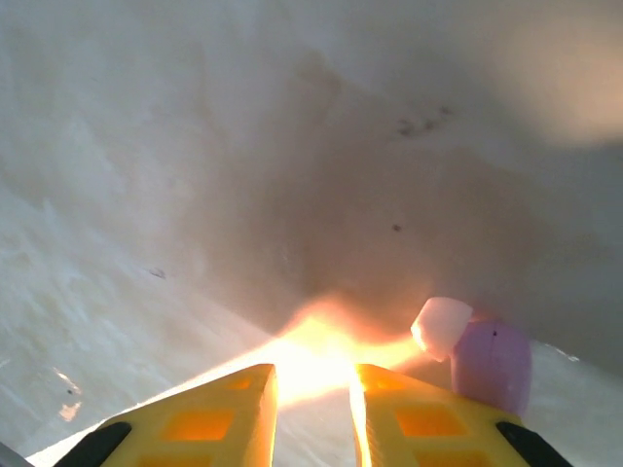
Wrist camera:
Judging from the image, how far is the spot at pixel (238, 394) from the spot at pixel (421, 162) in millimetres? Just the number.
56
What's the camera depth reading for the spot at pixel (92, 30) in millimetres? Just the number.
89
Can you measure the spot at pixel (23, 224) to the spot at pixel (369, 372) in millimetres? Just the number.
126
Which is farther from the spot the photo was taken from, the spot at pixel (23, 224) or the spot at pixel (421, 162)?
spot at pixel (23, 224)
